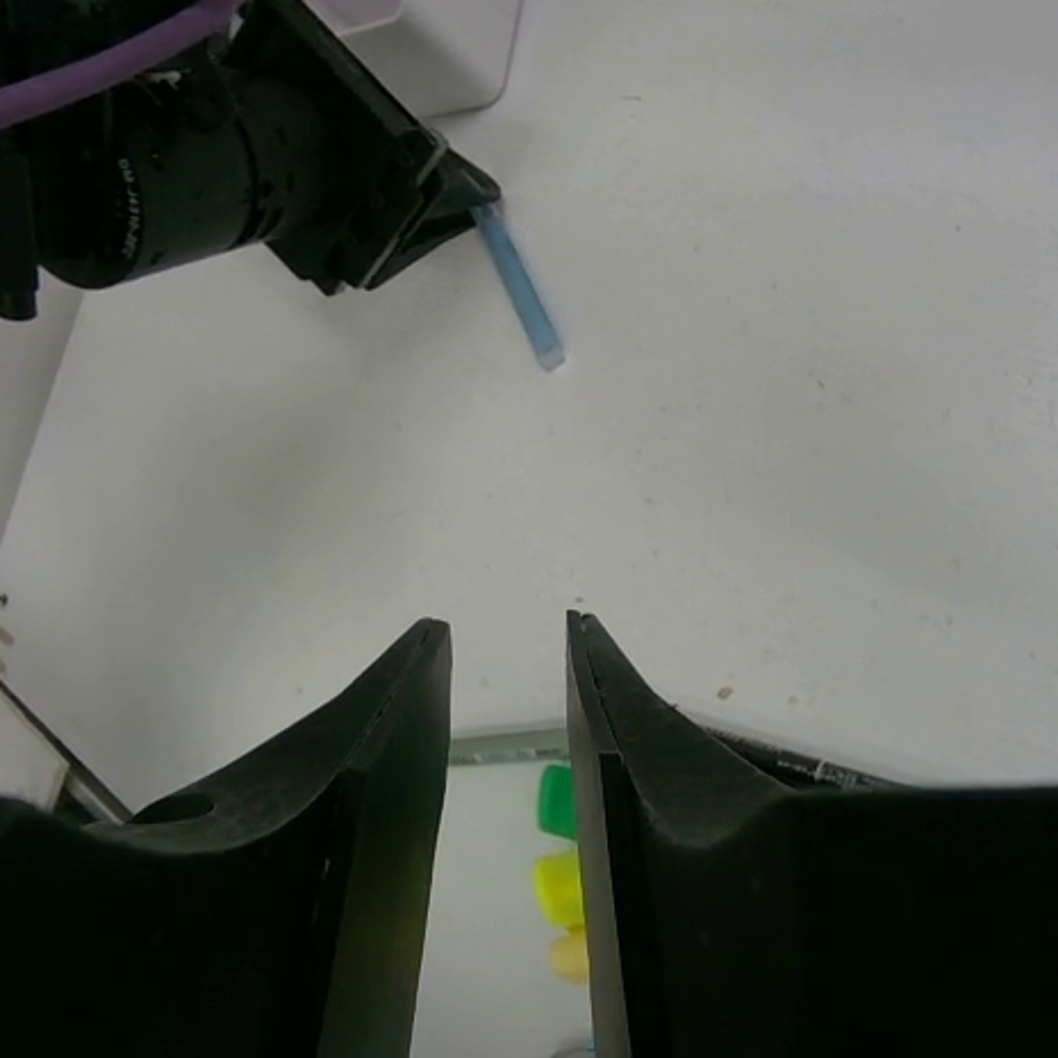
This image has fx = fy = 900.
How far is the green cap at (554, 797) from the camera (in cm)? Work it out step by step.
Physical size ~ 2.5 cm
Edges: (552, 765), (557, 835)
Size in pixels = sqrt((557 - 552)**2 + (835 - 765)**2) = 70 px
Depth = focal length * physical size / size in pixels = 900 * 2.5 / 70 = 32.1 cm
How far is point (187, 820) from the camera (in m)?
0.069
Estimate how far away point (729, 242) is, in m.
0.349
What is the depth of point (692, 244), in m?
0.358
